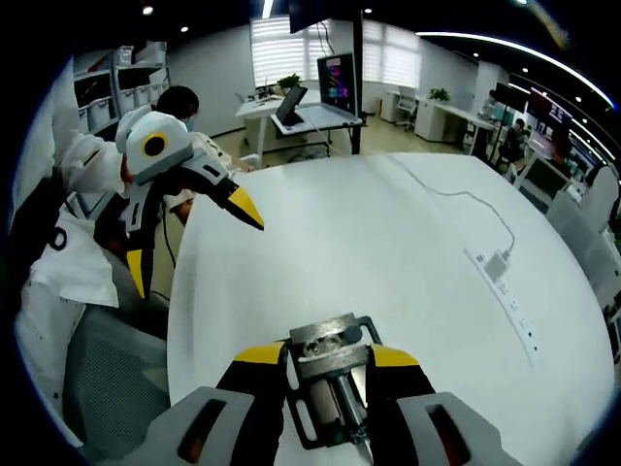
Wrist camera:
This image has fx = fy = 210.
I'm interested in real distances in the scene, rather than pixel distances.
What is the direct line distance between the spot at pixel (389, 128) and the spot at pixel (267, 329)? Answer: 3.87 m.
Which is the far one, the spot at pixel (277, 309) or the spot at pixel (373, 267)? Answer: The spot at pixel (373, 267).
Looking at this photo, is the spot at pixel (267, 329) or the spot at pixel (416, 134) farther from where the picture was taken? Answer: The spot at pixel (416, 134).
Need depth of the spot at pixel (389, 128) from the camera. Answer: 3.12 m.
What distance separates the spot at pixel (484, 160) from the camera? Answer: 2.42 m.
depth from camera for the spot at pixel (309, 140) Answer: 2.61 m.
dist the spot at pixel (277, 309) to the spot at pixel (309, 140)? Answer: 2.81 m.
